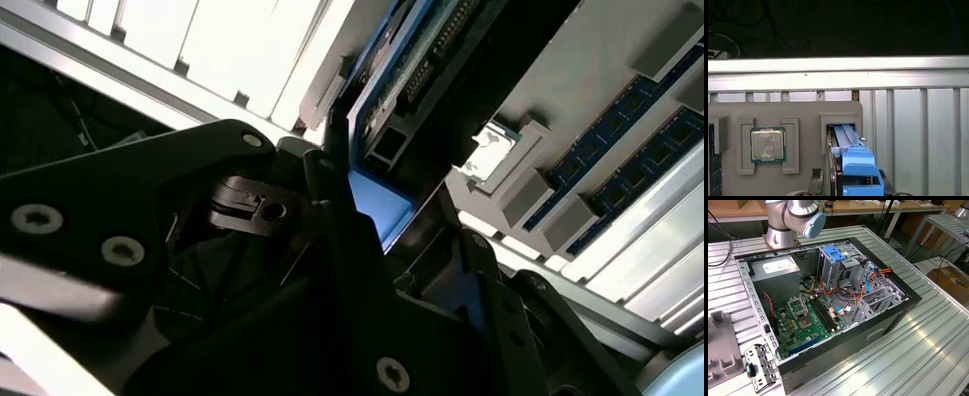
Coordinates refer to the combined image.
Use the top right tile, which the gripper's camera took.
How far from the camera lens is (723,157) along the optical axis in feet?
0.863

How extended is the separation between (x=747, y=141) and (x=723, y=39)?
0.974 metres

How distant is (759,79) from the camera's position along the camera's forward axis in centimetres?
27.2

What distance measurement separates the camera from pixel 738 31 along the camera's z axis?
107.8 centimetres

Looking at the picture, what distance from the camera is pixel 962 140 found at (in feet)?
0.970

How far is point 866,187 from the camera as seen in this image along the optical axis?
4.90 inches

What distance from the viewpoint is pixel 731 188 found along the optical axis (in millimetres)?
266

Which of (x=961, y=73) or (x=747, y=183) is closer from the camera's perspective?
(x=747, y=183)

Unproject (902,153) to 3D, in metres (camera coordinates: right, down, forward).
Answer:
(0.074, 0.064, 0.291)

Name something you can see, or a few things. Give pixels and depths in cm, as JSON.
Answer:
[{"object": "grey parts tray", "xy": [801, 112], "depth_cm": 26.7}, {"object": "ribbed tabletop", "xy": [957, 119], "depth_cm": 29.3}, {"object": "processor chip", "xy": [768, 145], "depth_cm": 25.5}, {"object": "disk", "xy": [858, 181], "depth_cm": 13.5}]

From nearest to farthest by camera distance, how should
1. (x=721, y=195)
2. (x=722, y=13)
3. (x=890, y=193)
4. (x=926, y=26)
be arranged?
(x=890, y=193)
(x=721, y=195)
(x=722, y=13)
(x=926, y=26)

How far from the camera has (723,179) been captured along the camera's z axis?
266 mm

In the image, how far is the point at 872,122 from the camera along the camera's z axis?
28.6 centimetres

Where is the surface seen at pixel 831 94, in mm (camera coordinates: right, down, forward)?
(-9, -4, 279)

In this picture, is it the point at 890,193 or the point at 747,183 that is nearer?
the point at 890,193

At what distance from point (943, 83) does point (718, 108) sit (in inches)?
10.11

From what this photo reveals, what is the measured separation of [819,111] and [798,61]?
0.061 metres

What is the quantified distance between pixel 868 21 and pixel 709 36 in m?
0.730
